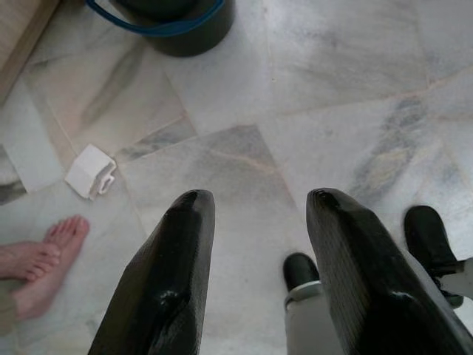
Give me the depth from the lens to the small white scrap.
68.0 cm
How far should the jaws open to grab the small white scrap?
10.4 cm
